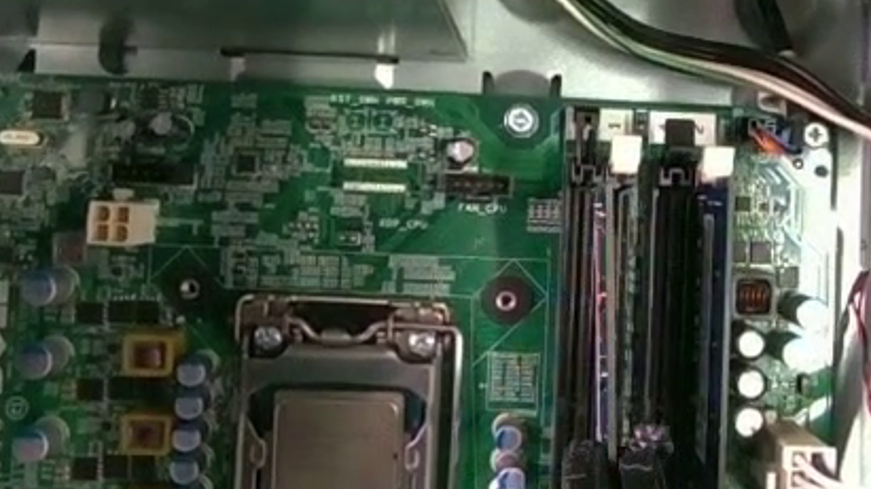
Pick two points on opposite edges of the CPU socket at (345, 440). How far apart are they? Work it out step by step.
Real size ~ 5.0 cm
Endpoints: (240, 439), (456, 443)
Size in the image = sqrt((456 - 240)**2 + (443 - 439)**2) = 216 px
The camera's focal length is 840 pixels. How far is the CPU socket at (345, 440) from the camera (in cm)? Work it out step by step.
Distance from the camera = focal length * real size / size in the image = 840 * 5.0 / 216 = 19.4 cm
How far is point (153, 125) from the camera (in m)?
0.199
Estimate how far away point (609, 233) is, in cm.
19.5
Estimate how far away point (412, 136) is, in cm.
20.4
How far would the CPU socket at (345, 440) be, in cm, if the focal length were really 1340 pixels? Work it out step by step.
Distance from the camera = focal length * real size / size in the image = 1340 * 5.0 / 216 = 31.0 cm
